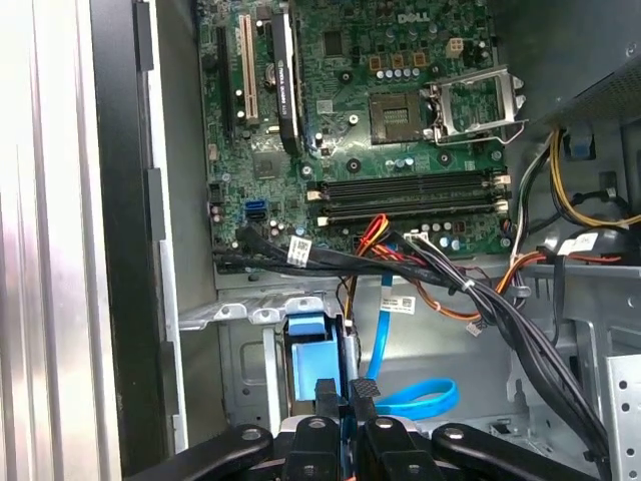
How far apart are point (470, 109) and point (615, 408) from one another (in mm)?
239

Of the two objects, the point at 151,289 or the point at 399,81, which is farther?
the point at 399,81

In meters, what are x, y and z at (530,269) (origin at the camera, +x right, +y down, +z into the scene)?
(0.157, 0.018, 0.292)

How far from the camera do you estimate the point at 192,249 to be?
270mm

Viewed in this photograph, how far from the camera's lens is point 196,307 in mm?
266

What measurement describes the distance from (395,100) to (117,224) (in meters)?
0.245

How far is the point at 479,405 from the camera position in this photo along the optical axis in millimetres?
338

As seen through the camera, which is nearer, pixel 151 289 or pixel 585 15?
pixel 151 289

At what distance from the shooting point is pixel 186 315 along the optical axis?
22.0 cm

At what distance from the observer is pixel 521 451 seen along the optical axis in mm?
100

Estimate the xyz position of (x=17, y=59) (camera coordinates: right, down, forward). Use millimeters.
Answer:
(-268, -165, 350)

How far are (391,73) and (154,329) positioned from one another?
267 millimetres

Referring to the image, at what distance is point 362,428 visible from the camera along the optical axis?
117mm

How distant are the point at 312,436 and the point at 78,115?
1.190ft

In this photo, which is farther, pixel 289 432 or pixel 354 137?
pixel 354 137

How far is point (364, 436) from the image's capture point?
0.113 m

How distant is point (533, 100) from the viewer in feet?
0.956
